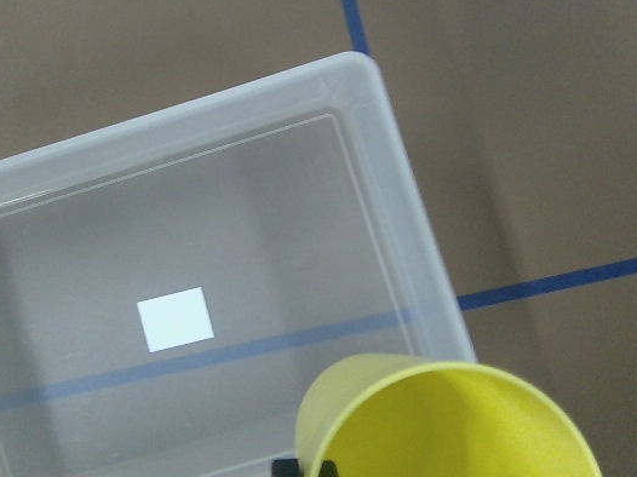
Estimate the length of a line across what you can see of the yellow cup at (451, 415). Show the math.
Real size ~ 9.5 cm
Edges: (298, 415), (564, 415)
Apparent size = 564 - 298 = 266 px
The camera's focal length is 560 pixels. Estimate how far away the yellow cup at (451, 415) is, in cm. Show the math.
Distance = focal length * real size / apparent size = 560 * 9.5 / 266 = 20.0 cm
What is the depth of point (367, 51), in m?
0.377
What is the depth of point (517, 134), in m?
0.372
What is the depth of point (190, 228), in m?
0.379
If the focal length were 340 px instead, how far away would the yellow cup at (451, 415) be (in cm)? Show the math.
Distance = focal length * real size / apparent size = 340 * 9.5 / 266 = 12.1 cm
